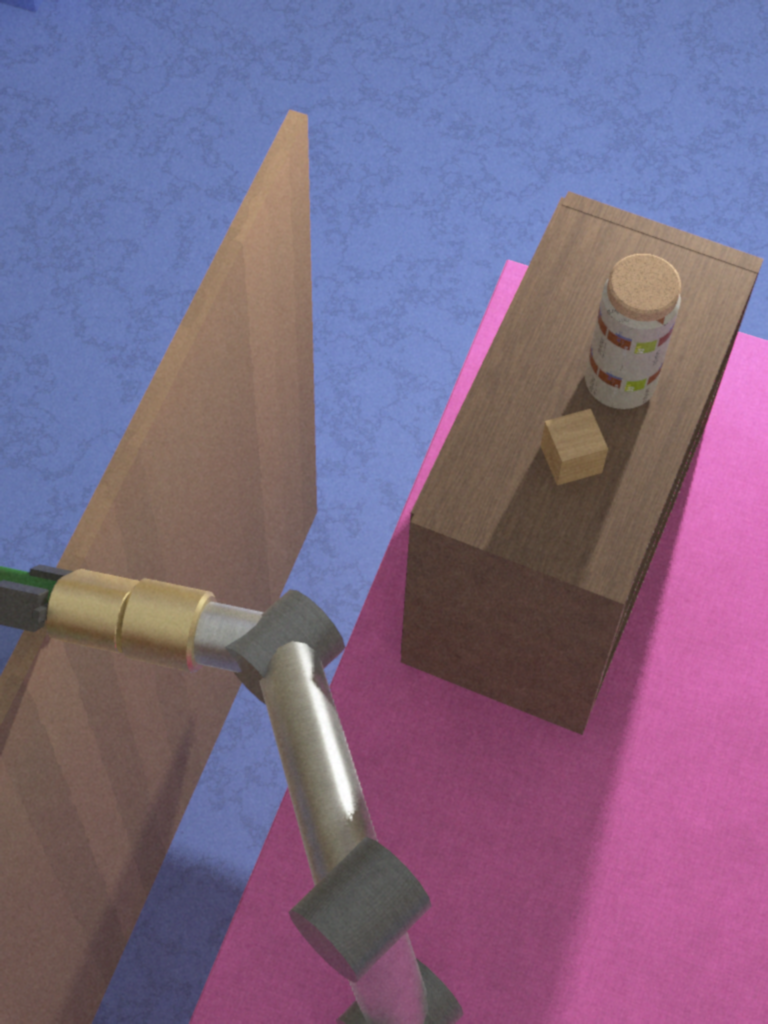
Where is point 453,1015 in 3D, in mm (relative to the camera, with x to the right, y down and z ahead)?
(55, 395, 1444)

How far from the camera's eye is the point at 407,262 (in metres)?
2.86

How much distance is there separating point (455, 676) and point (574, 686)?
0.442ft

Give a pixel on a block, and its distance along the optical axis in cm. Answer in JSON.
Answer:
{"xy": [574, 446], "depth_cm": 147.2}

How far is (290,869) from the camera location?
1636 mm

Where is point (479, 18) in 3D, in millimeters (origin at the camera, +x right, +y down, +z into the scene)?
(161, -832, 3099)

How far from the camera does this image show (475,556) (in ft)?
4.87

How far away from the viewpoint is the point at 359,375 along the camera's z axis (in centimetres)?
276.0

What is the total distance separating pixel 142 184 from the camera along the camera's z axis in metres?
2.92

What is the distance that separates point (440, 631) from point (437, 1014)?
35.0 centimetres

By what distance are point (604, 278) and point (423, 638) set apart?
0.36m

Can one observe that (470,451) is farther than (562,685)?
No

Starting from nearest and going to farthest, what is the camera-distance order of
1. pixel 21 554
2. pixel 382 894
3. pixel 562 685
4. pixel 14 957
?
1. pixel 382 894
2. pixel 562 685
3. pixel 14 957
4. pixel 21 554

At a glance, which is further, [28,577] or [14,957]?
[14,957]

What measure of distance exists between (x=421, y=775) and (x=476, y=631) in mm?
162

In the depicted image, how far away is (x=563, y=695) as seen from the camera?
64.70 inches

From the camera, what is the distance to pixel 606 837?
1.66m

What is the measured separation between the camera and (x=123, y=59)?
3040mm
